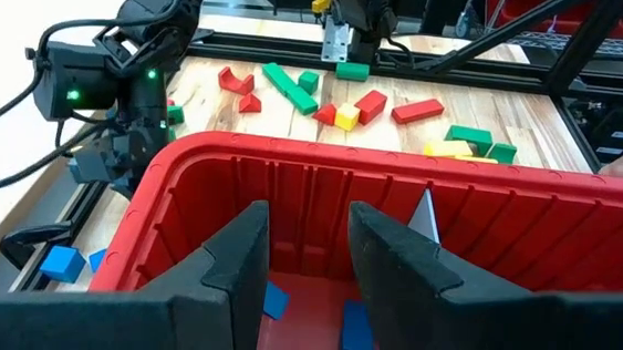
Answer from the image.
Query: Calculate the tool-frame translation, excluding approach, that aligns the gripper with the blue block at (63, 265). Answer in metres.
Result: left: 0.252 m; down: 0.201 m
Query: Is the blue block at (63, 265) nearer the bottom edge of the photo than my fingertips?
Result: yes
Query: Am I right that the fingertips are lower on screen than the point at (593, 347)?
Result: no
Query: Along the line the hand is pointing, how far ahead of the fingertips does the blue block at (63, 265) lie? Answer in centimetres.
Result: 23.7 cm
